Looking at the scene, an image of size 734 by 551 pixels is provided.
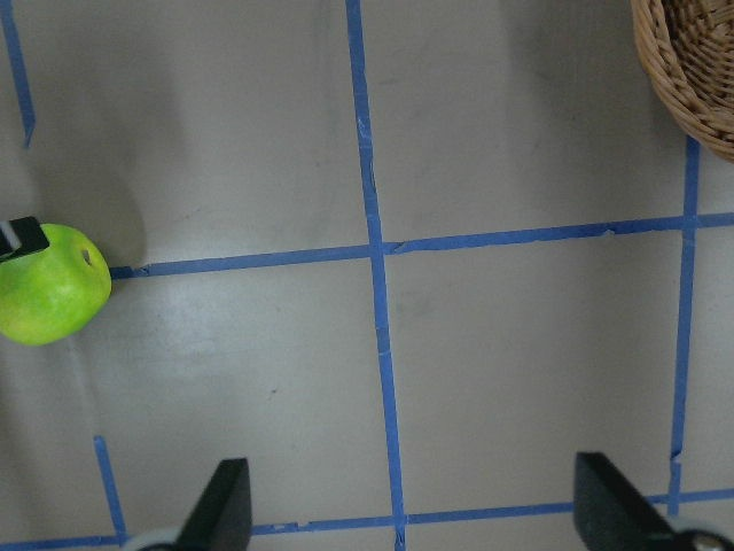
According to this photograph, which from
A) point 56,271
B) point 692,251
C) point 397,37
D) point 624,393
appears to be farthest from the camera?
point 624,393

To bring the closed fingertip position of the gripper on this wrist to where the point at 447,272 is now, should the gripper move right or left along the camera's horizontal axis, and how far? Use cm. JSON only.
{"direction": "right", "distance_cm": 4.8}

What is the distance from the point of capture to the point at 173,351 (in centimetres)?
42.6

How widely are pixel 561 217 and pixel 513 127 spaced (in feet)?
0.25

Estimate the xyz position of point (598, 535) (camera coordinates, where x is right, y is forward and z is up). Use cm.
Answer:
(5.6, 13.0, -6.4)

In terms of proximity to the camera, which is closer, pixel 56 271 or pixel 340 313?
pixel 56 271

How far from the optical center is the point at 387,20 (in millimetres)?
368

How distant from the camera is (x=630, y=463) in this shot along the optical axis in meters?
0.45

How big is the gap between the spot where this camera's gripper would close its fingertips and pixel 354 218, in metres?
0.26

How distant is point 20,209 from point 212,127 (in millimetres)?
161

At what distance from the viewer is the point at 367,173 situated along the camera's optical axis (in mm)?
392

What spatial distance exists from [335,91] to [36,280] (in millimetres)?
236

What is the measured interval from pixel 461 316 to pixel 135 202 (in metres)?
0.26

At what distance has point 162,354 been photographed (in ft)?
1.40

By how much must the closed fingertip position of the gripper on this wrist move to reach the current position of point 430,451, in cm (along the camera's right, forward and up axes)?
(3.9, 28.6, -8.9)

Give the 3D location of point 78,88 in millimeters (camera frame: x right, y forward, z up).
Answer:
(-208, 380, 133)

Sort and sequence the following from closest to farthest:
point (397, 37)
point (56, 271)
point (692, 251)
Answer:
1. point (56, 271)
2. point (397, 37)
3. point (692, 251)

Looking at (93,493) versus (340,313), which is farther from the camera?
(93,493)

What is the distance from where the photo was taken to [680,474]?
0.45m

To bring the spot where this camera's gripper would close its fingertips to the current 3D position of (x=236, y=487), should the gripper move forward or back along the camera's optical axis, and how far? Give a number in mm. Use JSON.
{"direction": "back", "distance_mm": 29}

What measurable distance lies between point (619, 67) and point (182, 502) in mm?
487

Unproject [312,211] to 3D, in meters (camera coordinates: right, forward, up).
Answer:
(-0.043, 0.399, 0.048)

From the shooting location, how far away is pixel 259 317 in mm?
419

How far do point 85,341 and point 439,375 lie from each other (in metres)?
0.28

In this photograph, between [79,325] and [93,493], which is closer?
[79,325]

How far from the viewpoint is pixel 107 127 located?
0.39m

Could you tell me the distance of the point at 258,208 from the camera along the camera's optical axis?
399 mm
